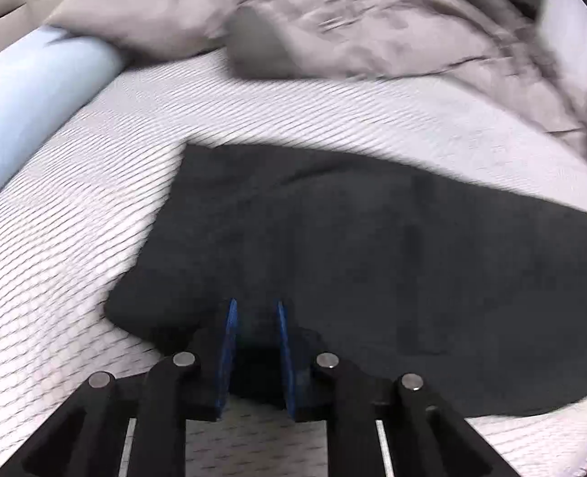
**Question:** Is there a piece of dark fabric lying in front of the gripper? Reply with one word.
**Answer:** Yes

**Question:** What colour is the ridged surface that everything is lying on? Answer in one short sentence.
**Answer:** The ridged surface is white.

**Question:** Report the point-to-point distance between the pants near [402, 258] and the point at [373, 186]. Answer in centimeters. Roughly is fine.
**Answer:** Approx. 7 centimeters

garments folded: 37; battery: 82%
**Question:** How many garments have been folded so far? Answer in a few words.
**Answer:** 37 garments

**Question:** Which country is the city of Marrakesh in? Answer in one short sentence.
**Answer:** Marrakesh is in Morocco.

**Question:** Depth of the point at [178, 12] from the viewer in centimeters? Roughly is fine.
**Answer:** Approx. 35 centimeters

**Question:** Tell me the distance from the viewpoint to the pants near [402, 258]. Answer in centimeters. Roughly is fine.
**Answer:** Approx. 20 centimeters

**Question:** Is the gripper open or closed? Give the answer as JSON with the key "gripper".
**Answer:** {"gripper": "open"}

